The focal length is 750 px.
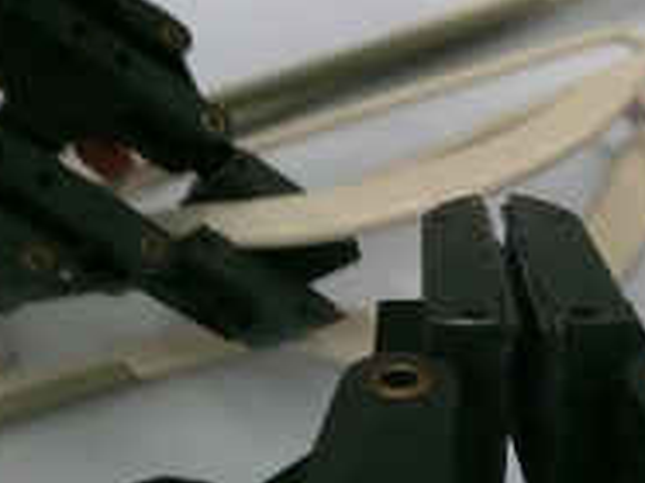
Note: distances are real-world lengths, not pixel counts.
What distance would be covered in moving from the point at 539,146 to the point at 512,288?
0.259 ft

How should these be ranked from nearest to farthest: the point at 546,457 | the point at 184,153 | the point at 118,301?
the point at 546,457, the point at 184,153, the point at 118,301

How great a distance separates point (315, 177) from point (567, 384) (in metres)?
0.173

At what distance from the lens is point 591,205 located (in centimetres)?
21.7

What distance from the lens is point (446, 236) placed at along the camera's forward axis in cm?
9.6

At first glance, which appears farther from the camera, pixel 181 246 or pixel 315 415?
pixel 315 415

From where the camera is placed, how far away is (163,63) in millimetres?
178

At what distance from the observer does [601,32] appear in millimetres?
258

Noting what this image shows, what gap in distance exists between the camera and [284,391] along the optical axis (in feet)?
0.654

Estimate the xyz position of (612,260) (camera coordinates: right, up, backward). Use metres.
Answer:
(0.080, -0.005, -0.199)

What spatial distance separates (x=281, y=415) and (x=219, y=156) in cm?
6.7

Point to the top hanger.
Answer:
(477,170)

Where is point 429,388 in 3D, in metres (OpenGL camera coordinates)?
(0.010, -0.014, -0.070)

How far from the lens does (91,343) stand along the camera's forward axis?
0.220 meters

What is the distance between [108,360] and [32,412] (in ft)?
0.078

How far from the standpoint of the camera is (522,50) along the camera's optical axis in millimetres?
263

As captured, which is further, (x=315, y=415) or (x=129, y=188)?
(x=129, y=188)

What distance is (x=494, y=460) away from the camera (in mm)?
78
